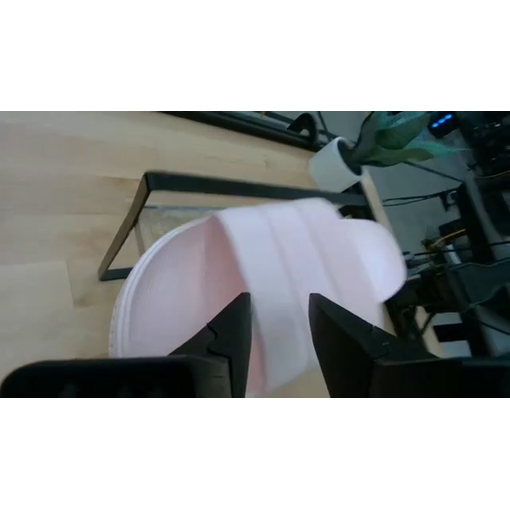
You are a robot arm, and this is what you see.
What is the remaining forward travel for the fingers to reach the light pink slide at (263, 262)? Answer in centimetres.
1.3 cm
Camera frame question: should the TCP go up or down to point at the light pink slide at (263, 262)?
Up
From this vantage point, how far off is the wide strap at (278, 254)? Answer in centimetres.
12.2 cm
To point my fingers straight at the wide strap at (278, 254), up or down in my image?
Up
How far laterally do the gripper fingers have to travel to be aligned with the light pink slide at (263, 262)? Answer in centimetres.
0.7 cm to the left
